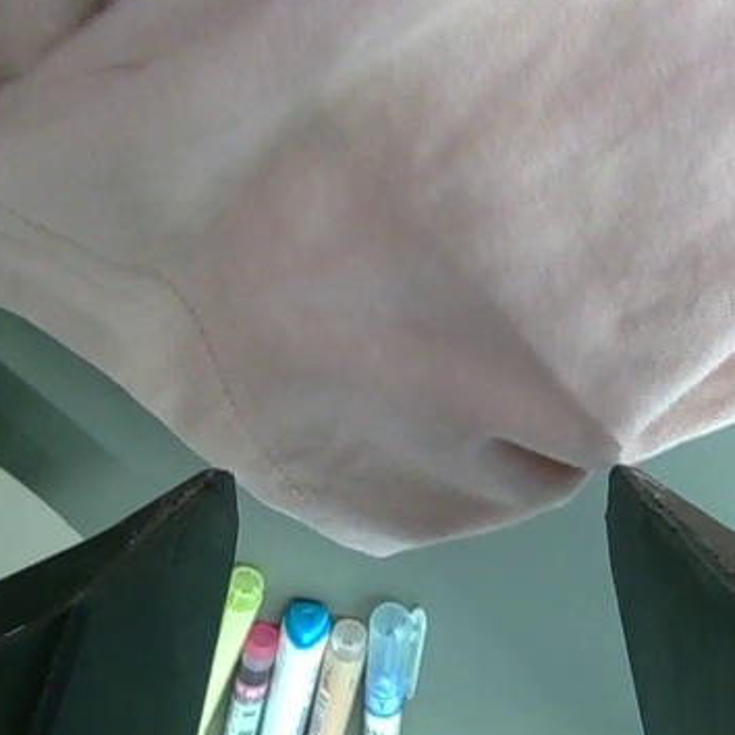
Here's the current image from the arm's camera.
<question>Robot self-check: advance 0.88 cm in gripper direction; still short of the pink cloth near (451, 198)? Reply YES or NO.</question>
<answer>YES</answer>
